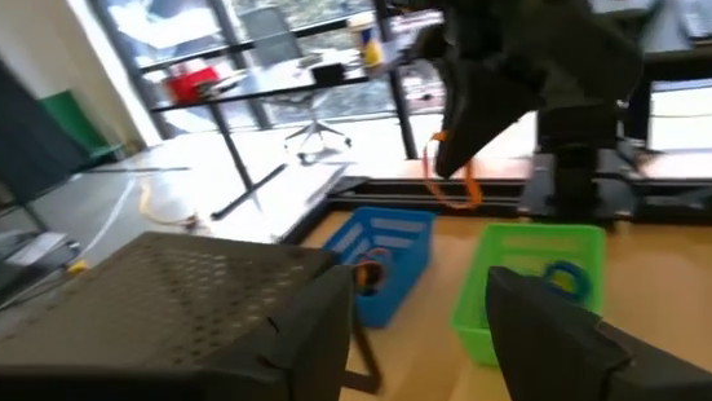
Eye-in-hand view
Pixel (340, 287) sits 8.9 cm from the camera.
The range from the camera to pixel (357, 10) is 321.7 cm.
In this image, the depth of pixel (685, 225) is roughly 43.2 cm.
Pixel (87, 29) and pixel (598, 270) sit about 501.0 cm from each other.
